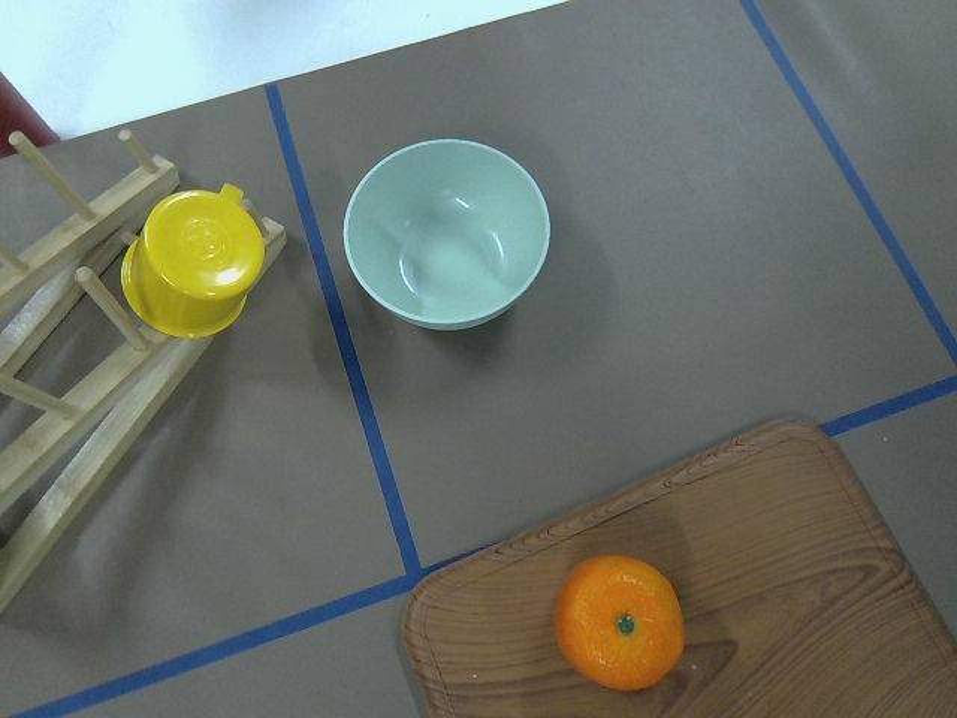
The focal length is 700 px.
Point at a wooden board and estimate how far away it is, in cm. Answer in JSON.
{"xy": [809, 614], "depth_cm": 41.7}
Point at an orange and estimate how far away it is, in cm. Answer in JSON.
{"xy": [619, 624], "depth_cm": 36.6}
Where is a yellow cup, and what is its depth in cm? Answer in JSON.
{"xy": [195, 262], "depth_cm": 38.8}
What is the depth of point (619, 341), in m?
0.486
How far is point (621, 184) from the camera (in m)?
0.529
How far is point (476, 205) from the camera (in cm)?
49.4
